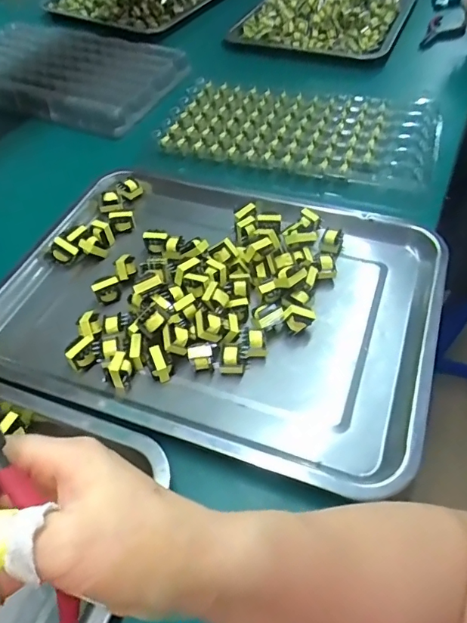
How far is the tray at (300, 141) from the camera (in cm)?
61.2
